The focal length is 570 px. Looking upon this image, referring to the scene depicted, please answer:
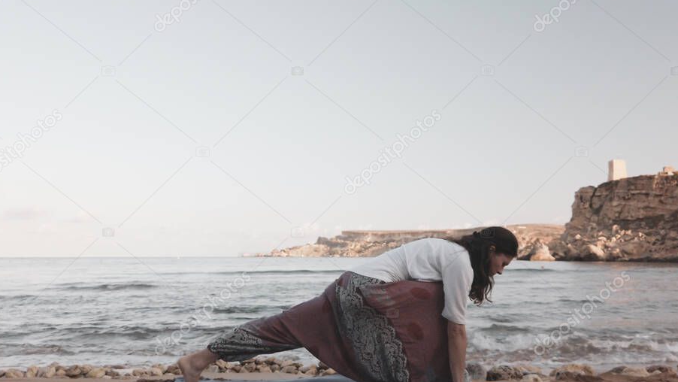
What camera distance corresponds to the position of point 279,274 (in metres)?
26.0

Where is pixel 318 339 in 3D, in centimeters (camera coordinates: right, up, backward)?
(-13, -97, -374)

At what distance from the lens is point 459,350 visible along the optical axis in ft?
11.4

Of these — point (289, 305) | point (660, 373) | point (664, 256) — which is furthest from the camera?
point (664, 256)

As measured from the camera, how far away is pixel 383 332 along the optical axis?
11.8 ft

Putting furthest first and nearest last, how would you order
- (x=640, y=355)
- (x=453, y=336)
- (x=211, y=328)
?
(x=211, y=328), (x=640, y=355), (x=453, y=336)

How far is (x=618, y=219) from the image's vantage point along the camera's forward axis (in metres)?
46.9

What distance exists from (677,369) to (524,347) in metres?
2.13

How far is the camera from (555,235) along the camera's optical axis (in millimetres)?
61909

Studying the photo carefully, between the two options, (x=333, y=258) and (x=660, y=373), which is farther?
(x=333, y=258)

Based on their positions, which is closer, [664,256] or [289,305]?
[289,305]

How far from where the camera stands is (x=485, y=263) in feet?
11.5

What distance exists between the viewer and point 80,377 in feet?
17.7

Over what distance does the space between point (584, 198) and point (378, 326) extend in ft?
168

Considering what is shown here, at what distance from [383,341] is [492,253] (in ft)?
2.87

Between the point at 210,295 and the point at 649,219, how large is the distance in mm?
40839

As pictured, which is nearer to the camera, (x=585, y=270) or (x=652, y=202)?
(x=585, y=270)

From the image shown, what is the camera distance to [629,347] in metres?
7.02

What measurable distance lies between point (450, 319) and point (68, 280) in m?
20.7

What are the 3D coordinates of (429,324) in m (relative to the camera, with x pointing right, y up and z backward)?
(0.57, -0.84, -3.59)

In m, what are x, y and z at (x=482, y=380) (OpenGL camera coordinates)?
(1.20, -1.59, -4.78)

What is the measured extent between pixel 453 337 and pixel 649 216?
4837 cm

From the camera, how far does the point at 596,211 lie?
4916 cm
